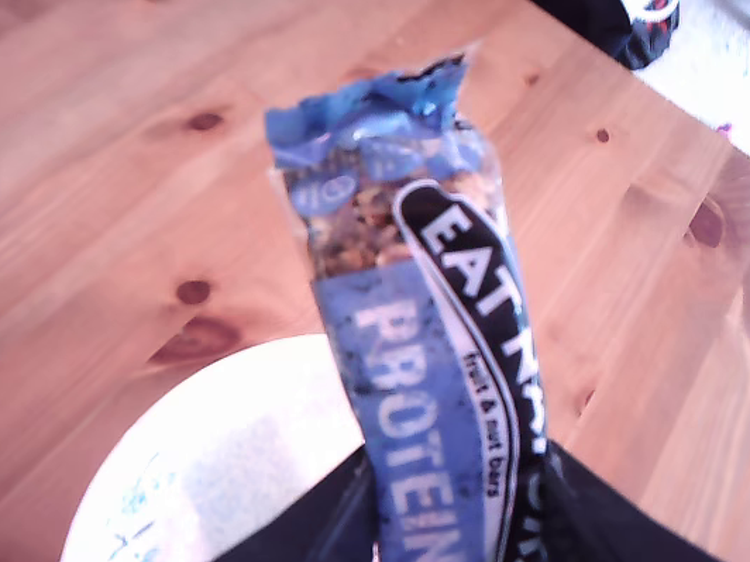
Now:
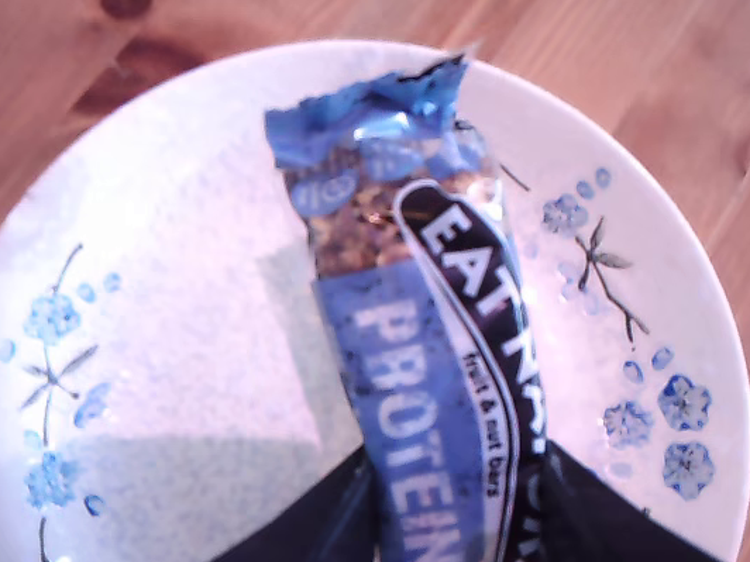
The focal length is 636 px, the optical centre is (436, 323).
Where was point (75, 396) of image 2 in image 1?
[138, 554]
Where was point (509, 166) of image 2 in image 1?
hidden
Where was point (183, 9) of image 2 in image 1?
[229, 300]
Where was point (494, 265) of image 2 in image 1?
moved
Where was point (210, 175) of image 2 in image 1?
[244, 409]
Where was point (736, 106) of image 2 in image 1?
[574, 371]
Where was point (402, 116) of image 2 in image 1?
moved
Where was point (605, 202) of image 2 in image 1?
hidden
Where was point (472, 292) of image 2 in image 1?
moved
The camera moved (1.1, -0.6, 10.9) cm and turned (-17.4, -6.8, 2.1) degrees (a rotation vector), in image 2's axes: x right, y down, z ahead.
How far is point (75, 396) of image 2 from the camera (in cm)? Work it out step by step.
Same point in image 1: (138, 554)
Lens distortion: small
With the camera's turn undone = (138, 554) rotated by (17.4, 6.8, -2.1) degrees = (245, 354)
Disparity in x = 245 − 75 = 170 px
Pixels from centre = 245 − 436 = -191 px
Depth = (focal length × move right − pixels from centre × move ahead) ÷ disparity = (636 × 1.1 − (-191) × 10.9) ÷ 170 = (699.6 − (-2081.9)) ÷ 170 = 2781.5 ÷ 170 = 16.4 cm
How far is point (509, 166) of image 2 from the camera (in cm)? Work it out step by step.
Same point in image 1: hidden, so can't triangulate
Depth ≈ 18.8 cm
